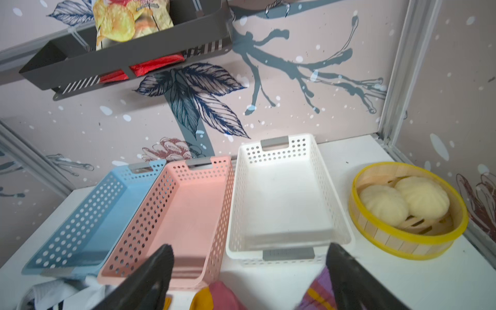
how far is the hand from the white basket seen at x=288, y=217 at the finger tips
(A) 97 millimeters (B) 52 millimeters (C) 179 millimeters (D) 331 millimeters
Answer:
(D) 331 millimeters
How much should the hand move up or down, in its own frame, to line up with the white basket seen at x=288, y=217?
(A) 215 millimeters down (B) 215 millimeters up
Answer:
(A) 215 millimeters down
